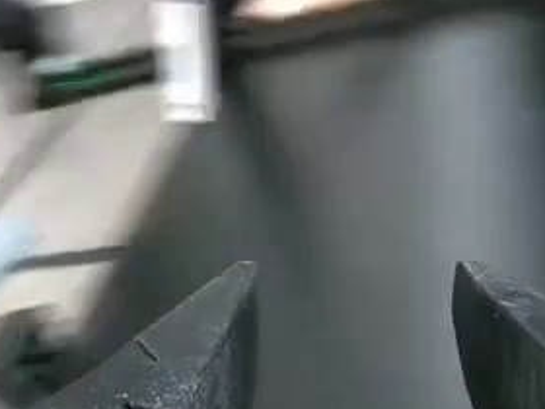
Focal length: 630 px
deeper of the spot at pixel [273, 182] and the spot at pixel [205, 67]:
the spot at pixel [205, 67]
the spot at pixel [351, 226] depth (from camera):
16.9 inches
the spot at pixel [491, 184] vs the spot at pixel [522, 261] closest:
the spot at pixel [522, 261]
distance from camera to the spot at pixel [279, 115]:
23.9 inches
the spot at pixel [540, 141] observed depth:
16.9 inches
